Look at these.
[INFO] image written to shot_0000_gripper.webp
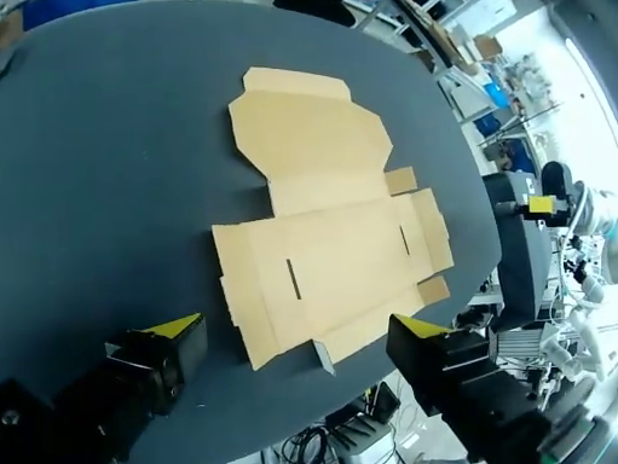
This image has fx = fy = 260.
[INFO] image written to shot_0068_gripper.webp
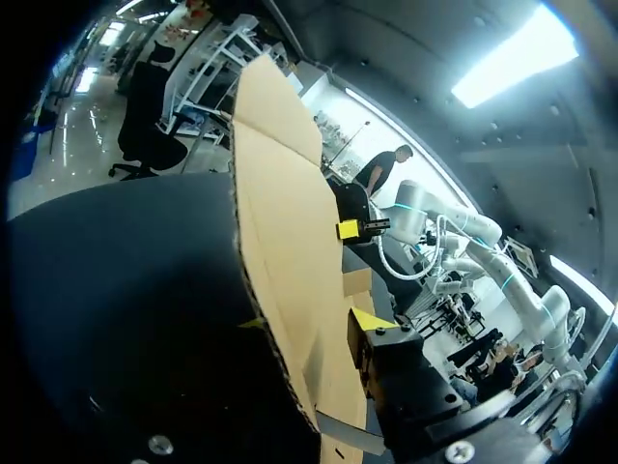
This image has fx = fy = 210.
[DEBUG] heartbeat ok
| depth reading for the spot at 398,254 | 1553 mm |
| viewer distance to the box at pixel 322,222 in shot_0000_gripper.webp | 302 mm |
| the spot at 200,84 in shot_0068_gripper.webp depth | 1713 mm |
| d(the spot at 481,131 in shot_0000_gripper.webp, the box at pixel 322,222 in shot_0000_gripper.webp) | 4121 mm |
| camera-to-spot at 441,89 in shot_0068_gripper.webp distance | 2256 mm |
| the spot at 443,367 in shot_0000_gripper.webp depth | 66 mm |
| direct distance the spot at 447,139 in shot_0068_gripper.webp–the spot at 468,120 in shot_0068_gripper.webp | 1122 mm |
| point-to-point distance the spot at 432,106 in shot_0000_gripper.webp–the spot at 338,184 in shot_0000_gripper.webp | 465 mm |
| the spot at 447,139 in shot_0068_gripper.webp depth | 3504 mm |
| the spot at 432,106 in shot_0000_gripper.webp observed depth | 565 mm |
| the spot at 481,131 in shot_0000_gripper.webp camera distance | 3037 mm |
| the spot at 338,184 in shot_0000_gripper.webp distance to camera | 329 mm |
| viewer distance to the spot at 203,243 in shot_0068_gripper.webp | 300 mm |
